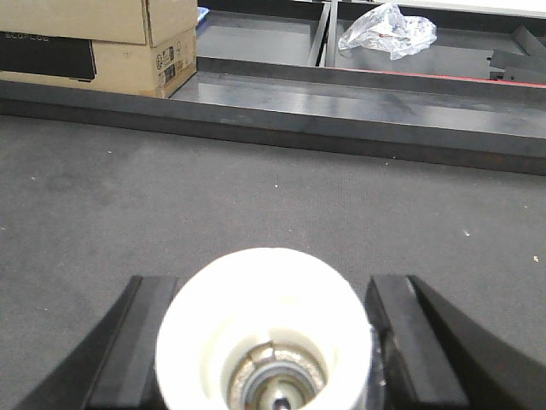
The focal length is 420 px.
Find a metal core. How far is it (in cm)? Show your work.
Location: (266, 357)
Edges: (231, 375), (323, 375)
Size in pixels = 323 − 231 = 92 px
Physical size ≈ 2.2 cm
Depth = focal length × physical size / size in pixels = 420 × 2.2 / 92 = 10.0 cm
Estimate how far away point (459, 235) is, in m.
0.652
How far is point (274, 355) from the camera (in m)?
0.107
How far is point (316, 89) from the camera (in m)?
1.014
